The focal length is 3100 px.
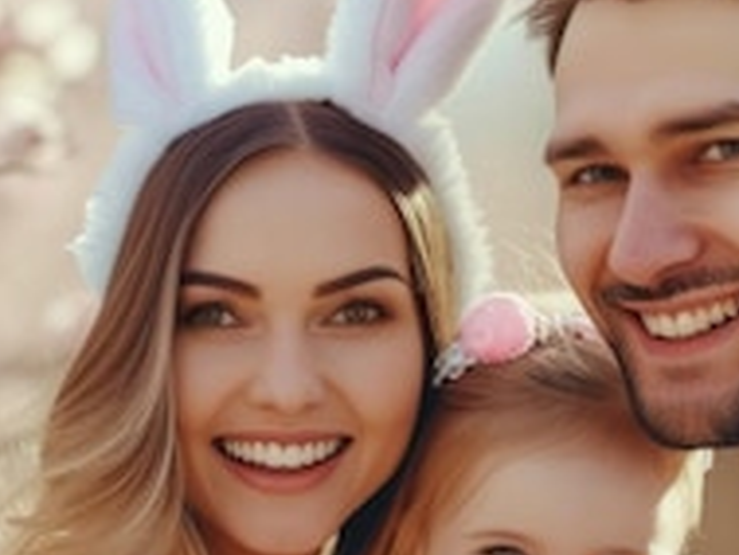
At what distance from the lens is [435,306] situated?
2.62 meters

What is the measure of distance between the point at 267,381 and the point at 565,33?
0.37 metres

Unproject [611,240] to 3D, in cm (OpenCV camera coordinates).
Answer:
(19, -3, 238)

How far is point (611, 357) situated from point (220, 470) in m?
0.34

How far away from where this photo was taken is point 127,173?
2.67 metres

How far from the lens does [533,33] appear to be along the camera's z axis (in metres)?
2.58

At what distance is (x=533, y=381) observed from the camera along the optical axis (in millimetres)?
2561

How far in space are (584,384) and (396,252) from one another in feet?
0.63

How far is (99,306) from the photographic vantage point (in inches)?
104

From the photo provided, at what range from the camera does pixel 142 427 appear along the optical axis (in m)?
2.53

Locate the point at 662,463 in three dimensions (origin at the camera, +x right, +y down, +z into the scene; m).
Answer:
(0.24, 0.15, 2.57)

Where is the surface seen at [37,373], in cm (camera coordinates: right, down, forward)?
(-51, 15, 479)

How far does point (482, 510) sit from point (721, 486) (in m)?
3.70

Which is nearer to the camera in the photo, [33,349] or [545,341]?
[545,341]

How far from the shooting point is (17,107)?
175 inches

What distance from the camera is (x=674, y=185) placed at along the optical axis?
2.35m

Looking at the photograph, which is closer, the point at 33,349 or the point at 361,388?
the point at 361,388

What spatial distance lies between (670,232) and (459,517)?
36cm

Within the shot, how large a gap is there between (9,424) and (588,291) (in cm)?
87

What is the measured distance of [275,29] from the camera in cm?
674
